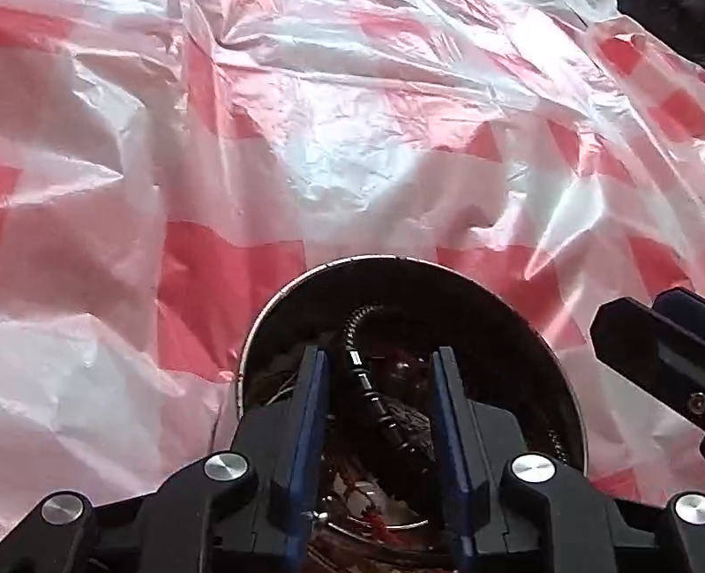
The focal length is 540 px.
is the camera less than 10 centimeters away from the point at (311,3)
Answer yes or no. No
